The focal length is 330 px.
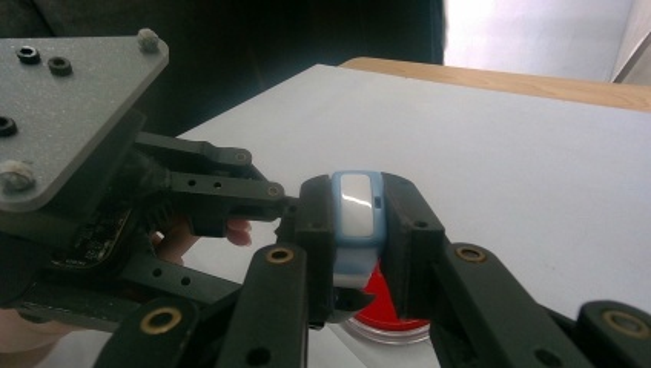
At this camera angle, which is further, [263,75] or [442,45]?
[442,45]

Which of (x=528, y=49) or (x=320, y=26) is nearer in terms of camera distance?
(x=320, y=26)

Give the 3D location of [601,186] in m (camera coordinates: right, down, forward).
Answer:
(0.203, 0.002, 0.243)

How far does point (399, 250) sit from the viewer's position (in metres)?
0.08

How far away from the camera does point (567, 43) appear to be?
4.391ft

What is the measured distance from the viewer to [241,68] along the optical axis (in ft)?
4.10

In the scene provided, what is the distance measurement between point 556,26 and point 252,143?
149.0 centimetres

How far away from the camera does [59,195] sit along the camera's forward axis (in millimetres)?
103

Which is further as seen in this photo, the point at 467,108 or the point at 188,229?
the point at 467,108

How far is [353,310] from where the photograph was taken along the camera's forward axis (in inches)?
4.12

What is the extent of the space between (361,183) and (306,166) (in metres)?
0.26

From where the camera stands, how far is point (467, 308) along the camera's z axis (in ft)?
0.19

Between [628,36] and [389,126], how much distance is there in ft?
4.86

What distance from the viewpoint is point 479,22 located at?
1504mm

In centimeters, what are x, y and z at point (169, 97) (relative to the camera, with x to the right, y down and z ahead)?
(-52.2, -29.1, 111.8)

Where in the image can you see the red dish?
(387, 307)

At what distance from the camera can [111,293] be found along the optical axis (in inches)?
4.24

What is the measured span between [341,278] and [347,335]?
11.8 centimetres
